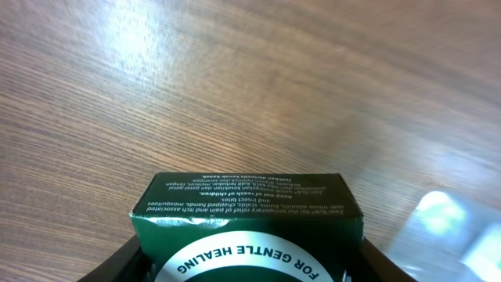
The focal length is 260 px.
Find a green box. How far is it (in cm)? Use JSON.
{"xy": [230, 226], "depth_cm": 6.4}
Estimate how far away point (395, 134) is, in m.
0.213
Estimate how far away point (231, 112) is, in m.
0.198
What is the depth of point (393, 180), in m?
0.222
